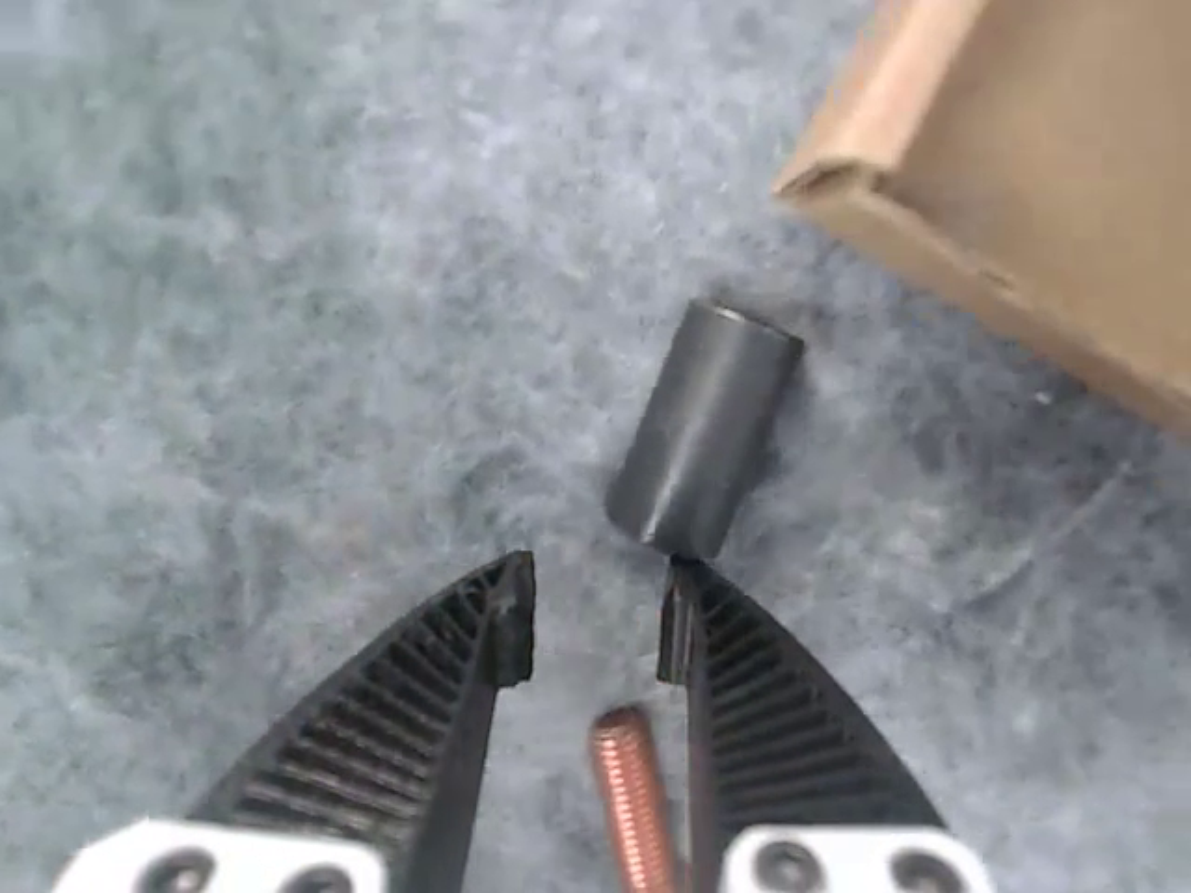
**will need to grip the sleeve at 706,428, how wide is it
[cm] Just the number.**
2.0

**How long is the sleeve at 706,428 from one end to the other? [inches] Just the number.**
1.6

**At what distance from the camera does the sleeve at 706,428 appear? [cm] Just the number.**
12.9

